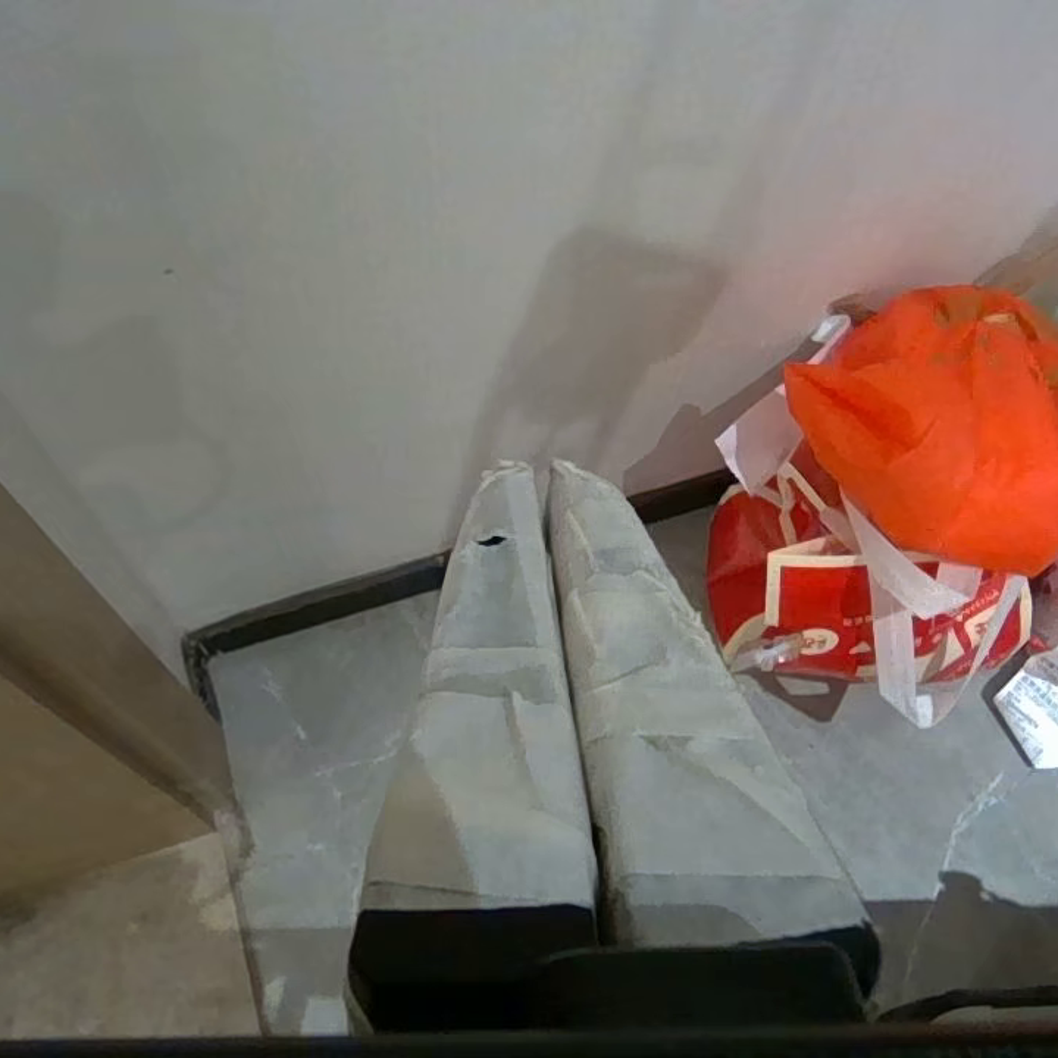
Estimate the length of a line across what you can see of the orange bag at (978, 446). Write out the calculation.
Physical size ~ 19.4 cm
Endpoints: (889, 305), (1052, 562)
Apparent size = sqrt((1052 - 889)**2 + (562 - 305)**2) = 304 px
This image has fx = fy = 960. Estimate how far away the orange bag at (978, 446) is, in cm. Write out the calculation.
Distance from the camera = focal length * physical size / apparent size = 960 * 19.4 / 304 = 61.3 cm
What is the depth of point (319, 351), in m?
0.560
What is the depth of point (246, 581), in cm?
77.5
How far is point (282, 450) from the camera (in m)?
0.632
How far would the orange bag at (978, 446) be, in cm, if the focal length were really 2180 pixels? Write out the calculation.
Distance from the camera = focal length * physical size / apparent size = 2180 * 19.4 / 304 = 139.1 cm
